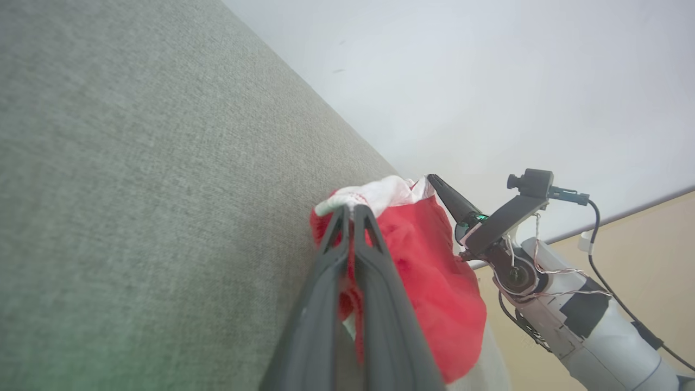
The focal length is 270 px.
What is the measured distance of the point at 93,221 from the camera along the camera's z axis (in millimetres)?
80

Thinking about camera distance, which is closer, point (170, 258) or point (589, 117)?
point (170, 258)

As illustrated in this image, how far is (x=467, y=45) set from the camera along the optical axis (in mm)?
451

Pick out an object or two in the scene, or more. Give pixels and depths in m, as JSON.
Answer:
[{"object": "pale wall", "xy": [489, 81], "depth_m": 0.512}]

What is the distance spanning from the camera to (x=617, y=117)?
0.625m

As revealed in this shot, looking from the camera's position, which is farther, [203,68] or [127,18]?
[203,68]

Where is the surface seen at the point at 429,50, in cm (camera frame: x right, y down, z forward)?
(13.5, -27.2, 45.1)

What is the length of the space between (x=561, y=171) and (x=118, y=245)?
38.23 inches

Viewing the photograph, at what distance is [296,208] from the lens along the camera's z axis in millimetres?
167

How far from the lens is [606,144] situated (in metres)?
0.692

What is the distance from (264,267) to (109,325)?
61mm

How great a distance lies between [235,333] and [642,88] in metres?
0.903

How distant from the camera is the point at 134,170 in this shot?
9.7 centimetres

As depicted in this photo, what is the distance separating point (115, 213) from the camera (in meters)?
0.086

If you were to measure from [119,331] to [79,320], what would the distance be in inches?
0.42

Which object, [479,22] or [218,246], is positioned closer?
[218,246]

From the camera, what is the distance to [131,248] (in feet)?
0.282

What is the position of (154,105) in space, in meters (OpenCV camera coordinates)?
(-0.088, -0.046, 0.115)
